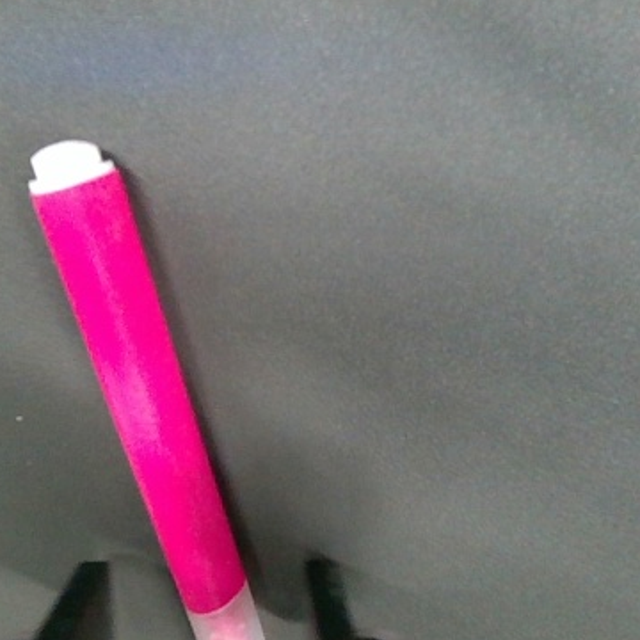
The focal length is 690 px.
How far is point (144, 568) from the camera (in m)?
0.16
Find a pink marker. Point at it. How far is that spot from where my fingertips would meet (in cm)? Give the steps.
Where the fingertips would meet: pixel (205, 629), depth ≈ 16.4 cm
Pink marker: pixel (148, 425), depth ≈ 13.2 cm
Forward = object depth - fingertip depth = 13.2 - 16.4 = -3.2 cm
Right of the fingertips ≈ -0.9 cm
Down from the fingertips ≈ -5.1 cm
Distance = √(forward² + right² + down²) = √((-3.2)² + (-0.9)² + (-5.1)²) = 6.1 cm
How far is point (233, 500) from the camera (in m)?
0.15
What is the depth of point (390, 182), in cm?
11.7
